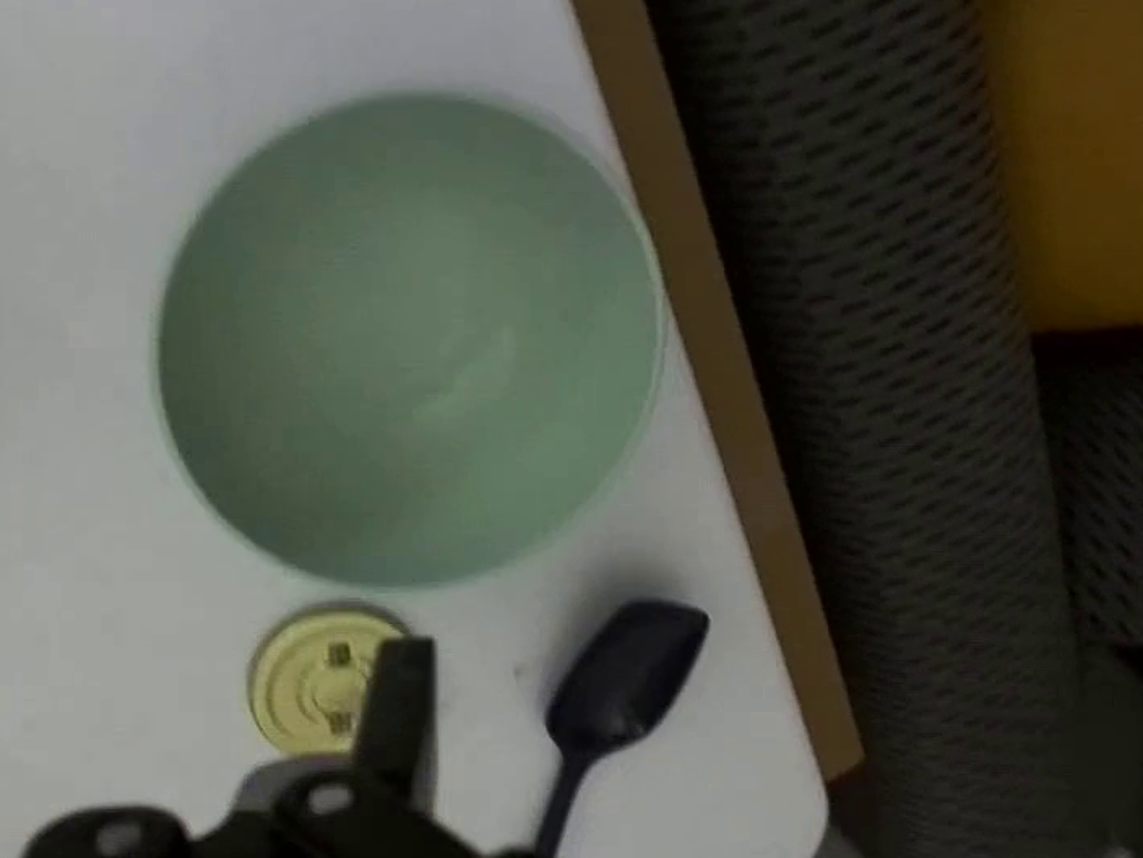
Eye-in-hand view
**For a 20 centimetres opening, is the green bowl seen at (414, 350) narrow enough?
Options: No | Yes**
Yes

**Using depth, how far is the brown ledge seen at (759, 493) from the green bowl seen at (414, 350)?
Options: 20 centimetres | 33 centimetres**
20 centimetres

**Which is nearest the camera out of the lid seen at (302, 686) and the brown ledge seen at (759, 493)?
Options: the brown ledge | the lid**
the lid

